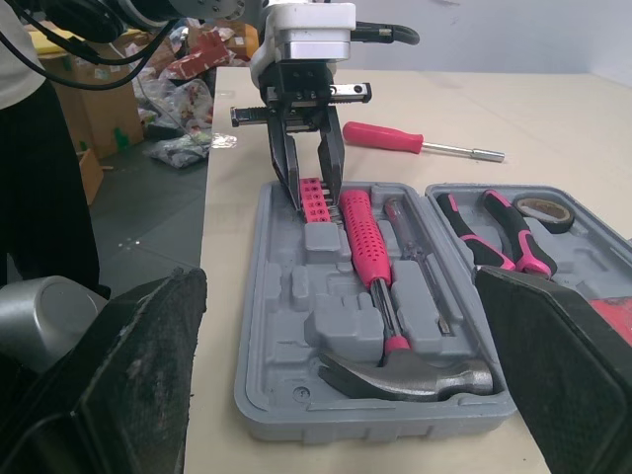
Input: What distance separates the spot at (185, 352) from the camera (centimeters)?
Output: 8.2 cm from the camera.
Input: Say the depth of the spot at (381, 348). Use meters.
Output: Roughly 0.185 m.
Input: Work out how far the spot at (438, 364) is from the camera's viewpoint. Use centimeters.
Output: The depth is 18.6 cm.
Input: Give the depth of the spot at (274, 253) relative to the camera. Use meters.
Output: 0.245 m or so.
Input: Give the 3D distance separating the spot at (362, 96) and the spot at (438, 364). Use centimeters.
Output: They're about 19.6 cm apart.
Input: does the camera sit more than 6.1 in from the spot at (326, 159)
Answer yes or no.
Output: Yes.
